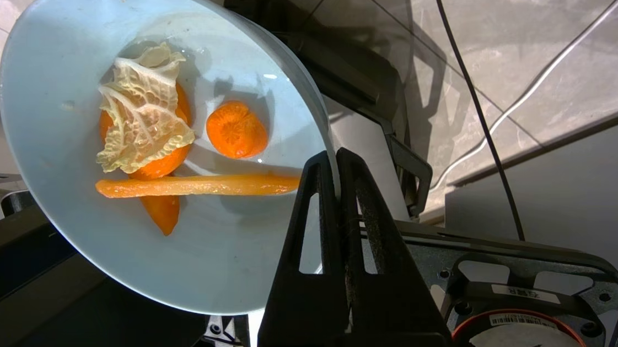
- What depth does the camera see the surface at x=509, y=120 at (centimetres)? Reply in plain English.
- The surface at x=509, y=120 lies at roughly 71.9 cm from the camera.
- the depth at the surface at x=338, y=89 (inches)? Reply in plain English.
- In this image, the depth of the surface at x=338, y=89 is roughly 17.5 in.
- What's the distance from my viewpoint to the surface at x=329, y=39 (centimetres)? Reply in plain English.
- The surface at x=329, y=39 is at a depth of 64.5 cm.
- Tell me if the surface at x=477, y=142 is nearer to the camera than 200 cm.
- Yes.
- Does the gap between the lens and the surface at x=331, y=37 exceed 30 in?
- No.
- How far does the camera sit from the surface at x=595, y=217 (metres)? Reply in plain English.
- The camera sees the surface at x=595, y=217 at a depth of 0.613 m.
